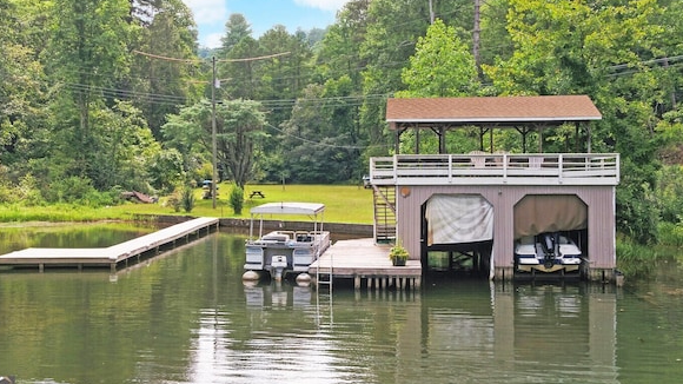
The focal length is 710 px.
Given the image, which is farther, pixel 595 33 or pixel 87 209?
pixel 87 209

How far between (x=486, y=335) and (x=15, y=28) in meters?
53.8

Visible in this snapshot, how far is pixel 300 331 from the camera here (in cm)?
1722

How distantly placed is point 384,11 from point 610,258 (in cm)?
3835

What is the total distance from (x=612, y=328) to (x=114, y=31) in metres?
47.9

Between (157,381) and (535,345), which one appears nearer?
(157,381)

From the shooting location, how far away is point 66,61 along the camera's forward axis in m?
53.8

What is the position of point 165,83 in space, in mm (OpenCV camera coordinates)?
(-17784, -11001, 71645)

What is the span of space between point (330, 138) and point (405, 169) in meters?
51.1

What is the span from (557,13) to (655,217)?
9474 mm

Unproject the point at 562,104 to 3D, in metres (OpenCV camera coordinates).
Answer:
(7.60, -3.02, 24.69)

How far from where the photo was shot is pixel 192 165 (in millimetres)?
58548

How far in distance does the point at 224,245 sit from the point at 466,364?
823 inches

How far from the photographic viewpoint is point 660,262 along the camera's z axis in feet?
89.8

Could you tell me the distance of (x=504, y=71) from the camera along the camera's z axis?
33653 millimetres

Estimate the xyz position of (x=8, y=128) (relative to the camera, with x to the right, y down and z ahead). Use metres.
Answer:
(-24.84, -4.70, 52.79)

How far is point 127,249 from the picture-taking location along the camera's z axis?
28.2 meters

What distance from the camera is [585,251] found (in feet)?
81.6

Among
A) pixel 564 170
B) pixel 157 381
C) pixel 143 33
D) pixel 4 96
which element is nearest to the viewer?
pixel 157 381

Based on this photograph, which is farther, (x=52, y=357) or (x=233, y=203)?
(x=233, y=203)

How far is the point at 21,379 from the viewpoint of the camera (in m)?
13.2

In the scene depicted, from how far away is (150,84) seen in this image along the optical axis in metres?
69.9

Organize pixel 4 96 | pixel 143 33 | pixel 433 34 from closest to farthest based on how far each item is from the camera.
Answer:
pixel 433 34, pixel 4 96, pixel 143 33
